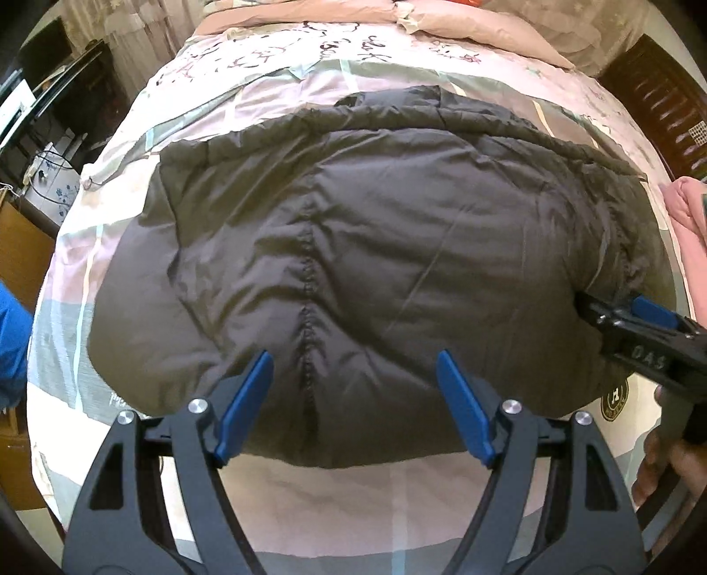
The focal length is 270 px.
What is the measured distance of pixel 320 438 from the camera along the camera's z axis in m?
0.12

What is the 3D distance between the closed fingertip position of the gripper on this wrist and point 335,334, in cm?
1.2

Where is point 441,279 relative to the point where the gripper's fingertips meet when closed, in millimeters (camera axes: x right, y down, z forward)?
(45, -36, 3)

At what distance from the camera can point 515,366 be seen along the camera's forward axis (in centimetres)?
12.4

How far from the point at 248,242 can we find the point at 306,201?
4.2 cm

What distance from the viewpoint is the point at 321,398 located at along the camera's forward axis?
0.409 feet

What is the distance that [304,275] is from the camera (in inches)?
5.49

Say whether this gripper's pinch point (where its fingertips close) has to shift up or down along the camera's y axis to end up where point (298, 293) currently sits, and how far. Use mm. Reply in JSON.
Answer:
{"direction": "up", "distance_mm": 29}

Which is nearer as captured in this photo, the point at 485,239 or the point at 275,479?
the point at 485,239

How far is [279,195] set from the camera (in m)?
0.16

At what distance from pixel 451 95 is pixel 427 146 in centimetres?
11.7

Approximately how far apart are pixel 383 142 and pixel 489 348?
0.14 metres

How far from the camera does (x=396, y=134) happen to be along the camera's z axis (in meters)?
0.17

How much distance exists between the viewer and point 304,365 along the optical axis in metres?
0.13

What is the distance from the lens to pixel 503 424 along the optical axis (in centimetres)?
6.2

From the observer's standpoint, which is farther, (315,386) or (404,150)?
(404,150)

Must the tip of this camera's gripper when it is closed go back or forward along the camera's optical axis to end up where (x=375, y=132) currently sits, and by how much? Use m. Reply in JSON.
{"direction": "forward", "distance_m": 0.041}

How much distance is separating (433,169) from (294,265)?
0.10 m

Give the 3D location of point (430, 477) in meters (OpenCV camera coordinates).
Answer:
(0.072, 0.182, 0.197)

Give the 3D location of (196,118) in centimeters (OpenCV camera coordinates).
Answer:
(-27.1, -28.1, 34.8)

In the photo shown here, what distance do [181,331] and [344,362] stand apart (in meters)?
0.10

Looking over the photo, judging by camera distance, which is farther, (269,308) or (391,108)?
(391,108)

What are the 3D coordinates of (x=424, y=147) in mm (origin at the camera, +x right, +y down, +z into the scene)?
(48, -90, 163)

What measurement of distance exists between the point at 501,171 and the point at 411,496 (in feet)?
0.92

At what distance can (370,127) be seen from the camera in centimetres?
17.6
